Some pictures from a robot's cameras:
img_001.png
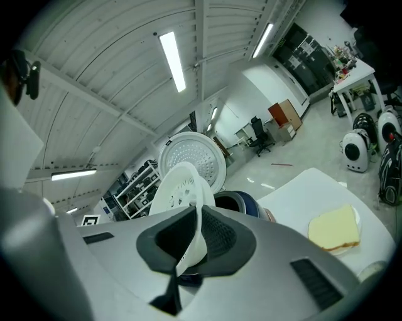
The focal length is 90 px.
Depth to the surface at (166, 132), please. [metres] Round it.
around 3.1 metres
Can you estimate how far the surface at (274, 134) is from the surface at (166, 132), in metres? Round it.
around 3.5 metres
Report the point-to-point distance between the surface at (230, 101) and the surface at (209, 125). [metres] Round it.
around 1.6 metres
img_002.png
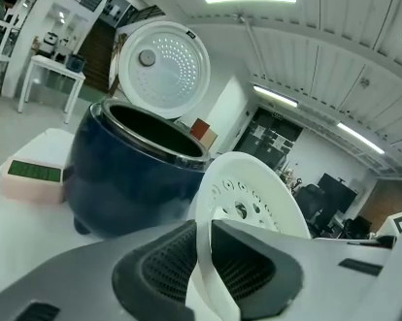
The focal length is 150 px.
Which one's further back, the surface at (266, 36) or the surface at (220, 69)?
the surface at (220, 69)
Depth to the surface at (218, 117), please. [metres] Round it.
around 3.6 metres
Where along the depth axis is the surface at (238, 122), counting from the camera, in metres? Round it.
around 4.5 metres
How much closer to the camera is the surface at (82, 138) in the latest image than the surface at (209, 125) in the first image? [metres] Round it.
4.7 metres
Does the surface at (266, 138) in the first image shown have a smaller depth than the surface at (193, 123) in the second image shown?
yes
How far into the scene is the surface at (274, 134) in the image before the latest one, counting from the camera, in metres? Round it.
around 2.3 metres
